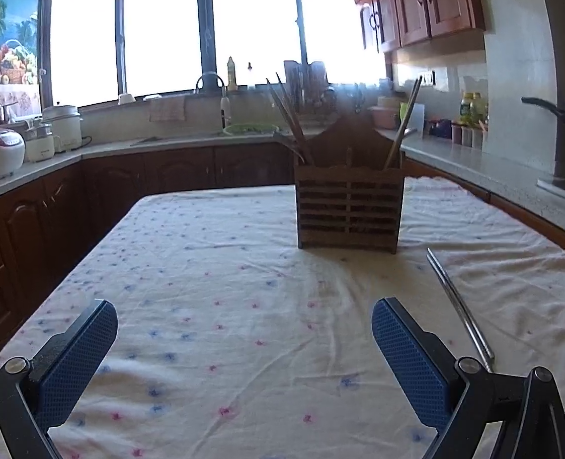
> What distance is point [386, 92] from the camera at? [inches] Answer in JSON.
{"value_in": 75.7}
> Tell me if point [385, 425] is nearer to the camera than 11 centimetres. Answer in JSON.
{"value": false}
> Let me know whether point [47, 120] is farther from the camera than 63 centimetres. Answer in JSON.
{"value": true}
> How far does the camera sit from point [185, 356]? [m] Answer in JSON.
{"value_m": 0.238}
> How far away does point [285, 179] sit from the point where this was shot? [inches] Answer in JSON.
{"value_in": 58.7}
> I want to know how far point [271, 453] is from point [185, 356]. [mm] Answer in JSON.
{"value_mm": 116}
